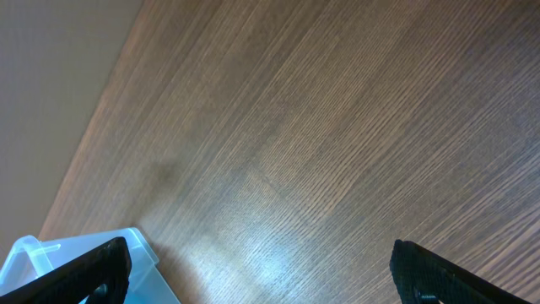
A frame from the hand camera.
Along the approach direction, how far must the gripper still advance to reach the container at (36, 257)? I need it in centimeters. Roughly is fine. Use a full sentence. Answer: Projected onto the approach axis, the distance from the fingertips to the container at (36, 257) comes to 14 cm.
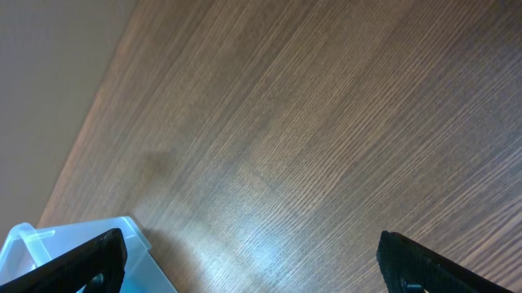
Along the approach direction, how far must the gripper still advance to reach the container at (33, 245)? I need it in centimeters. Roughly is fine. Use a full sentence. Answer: Projected onto the approach axis, the distance from the fingertips to the container at (33, 245) comes to 14 cm.
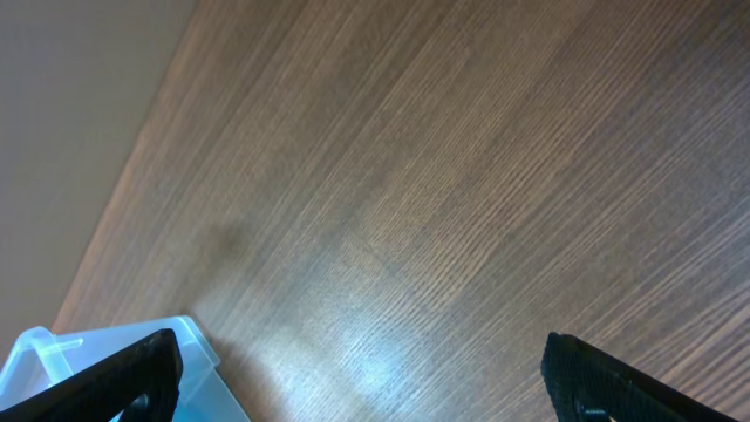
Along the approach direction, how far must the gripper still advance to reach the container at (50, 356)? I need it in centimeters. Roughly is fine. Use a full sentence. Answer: Projected onto the approach axis, the distance from the fingertips to the container at (50, 356) comes to 14 cm.
